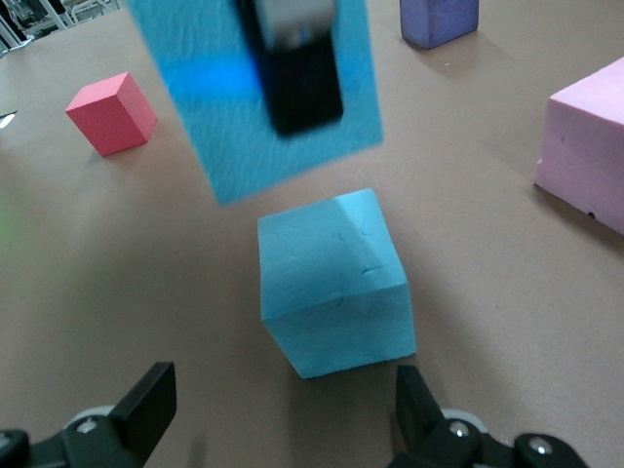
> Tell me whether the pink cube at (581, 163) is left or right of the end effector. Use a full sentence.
From the hand's current position, the pink cube at (581, 163) is to the right.
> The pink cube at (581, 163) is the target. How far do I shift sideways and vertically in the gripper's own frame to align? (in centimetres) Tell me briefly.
Go 15.4 centimetres to the right and 9.4 centimetres up.
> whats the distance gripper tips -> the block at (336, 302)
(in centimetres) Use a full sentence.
The straight-line distance between the gripper tips and the block at (336, 302) is 4.1 centimetres.
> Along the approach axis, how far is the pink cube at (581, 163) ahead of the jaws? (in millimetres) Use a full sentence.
The along-axis distance from the fingertips to the pink cube at (581, 163) works out to 46 millimetres.
